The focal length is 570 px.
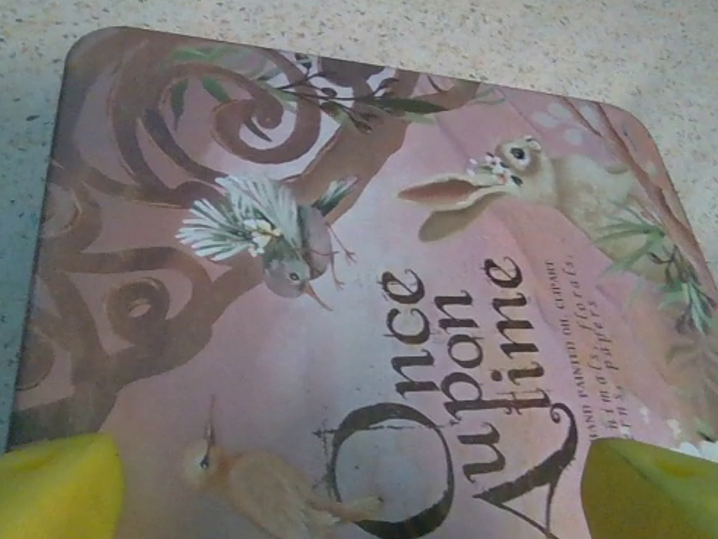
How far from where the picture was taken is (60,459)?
0.08 metres

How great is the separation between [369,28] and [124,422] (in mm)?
255

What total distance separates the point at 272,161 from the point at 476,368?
68 mm

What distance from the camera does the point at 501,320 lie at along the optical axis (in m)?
0.14

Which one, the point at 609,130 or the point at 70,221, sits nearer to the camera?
the point at 70,221

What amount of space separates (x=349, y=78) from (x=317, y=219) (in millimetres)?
47

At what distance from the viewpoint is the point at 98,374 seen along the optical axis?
10.2cm

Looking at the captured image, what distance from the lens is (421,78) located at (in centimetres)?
16.3

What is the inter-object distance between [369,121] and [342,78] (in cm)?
1.5

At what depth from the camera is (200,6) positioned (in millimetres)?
266

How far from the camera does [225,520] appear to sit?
9.9 cm

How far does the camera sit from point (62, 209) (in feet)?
0.37

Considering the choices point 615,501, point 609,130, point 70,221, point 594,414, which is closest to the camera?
point 615,501

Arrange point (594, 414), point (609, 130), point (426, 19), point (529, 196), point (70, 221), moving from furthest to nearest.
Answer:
point (426, 19) → point (609, 130) → point (529, 196) → point (594, 414) → point (70, 221)

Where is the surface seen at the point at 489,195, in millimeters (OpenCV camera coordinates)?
(35, -20, 153)

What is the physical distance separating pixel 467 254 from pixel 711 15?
0.42 m

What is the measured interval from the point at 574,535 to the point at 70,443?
0.326 ft

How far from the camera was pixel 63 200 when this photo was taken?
0.11 metres

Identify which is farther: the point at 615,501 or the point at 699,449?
the point at 699,449

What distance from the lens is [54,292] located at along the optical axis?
0.347 ft

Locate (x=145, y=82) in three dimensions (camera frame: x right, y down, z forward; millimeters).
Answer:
(-51, -45, 133)

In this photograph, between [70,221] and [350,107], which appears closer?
[70,221]

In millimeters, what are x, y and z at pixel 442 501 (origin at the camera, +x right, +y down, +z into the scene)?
(17, 46, 113)
